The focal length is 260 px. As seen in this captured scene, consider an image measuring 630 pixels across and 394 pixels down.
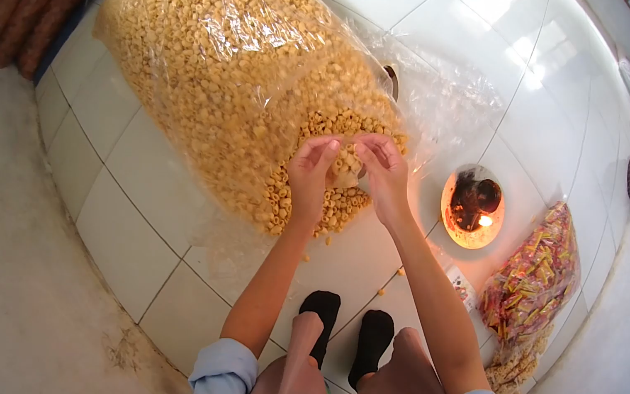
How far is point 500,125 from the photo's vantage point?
0.555 m

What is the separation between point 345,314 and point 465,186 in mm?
415

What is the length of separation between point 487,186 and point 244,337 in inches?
21.41

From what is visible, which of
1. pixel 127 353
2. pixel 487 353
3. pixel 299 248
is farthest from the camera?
pixel 487 353

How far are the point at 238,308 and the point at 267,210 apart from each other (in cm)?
21.2

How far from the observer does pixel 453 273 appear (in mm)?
518

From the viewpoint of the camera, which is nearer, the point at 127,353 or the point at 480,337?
the point at 127,353

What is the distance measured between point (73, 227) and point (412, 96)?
40.60 inches

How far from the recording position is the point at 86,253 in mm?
532

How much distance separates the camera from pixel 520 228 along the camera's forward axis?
21.81 inches

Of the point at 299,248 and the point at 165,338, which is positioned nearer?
the point at 299,248

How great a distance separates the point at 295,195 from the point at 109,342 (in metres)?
0.622

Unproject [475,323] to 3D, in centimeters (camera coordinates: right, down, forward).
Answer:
(44.1, 32.8, 52.2)

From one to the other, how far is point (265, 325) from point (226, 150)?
0.308 metres

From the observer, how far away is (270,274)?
1.027ft

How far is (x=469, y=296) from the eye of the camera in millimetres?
511

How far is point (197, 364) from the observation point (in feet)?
0.769

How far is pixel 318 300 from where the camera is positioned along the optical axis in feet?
1.743

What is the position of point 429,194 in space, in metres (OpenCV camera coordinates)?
(0.259, -0.008, 0.534)

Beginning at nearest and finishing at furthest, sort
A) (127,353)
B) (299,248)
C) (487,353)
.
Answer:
1. (299,248)
2. (127,353)
3. (487,353)

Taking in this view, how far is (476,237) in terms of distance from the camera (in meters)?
0.521

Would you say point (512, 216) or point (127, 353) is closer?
point (127, 353)

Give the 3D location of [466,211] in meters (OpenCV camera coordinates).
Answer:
(0.358, 0.027, 0.526)
